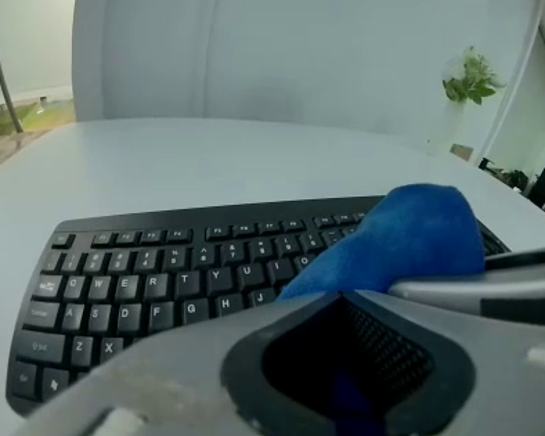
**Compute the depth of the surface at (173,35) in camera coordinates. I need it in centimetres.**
41.5 centimetres

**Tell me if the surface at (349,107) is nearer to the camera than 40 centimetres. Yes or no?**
no

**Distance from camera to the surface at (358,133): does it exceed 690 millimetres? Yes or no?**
no

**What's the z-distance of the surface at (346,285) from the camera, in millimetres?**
108 millimetres

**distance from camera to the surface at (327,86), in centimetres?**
57.5 centimetres

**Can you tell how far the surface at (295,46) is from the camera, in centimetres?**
48.2 centimetres

